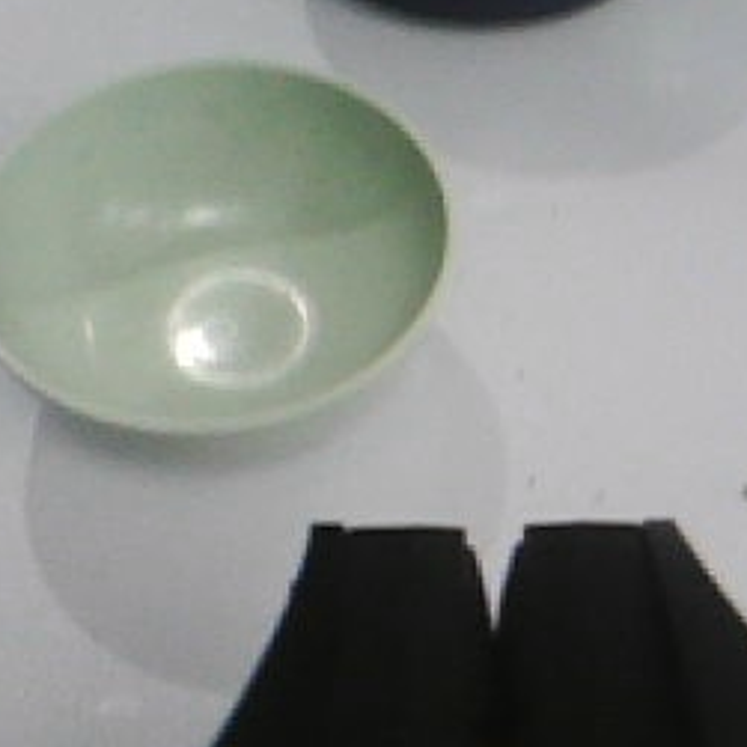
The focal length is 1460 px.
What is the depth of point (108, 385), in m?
0.44
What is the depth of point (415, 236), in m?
0.44
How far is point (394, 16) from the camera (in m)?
0.55
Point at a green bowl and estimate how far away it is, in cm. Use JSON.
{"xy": [209, 251], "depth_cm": 47.8}
